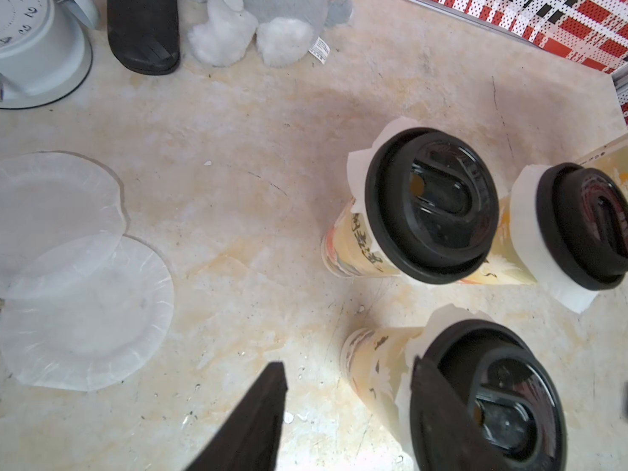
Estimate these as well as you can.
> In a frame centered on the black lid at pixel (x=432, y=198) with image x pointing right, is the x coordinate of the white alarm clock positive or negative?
Negative
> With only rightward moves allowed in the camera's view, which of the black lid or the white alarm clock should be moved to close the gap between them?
The white alarm clock
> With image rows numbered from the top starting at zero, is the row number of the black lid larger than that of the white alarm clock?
Yes
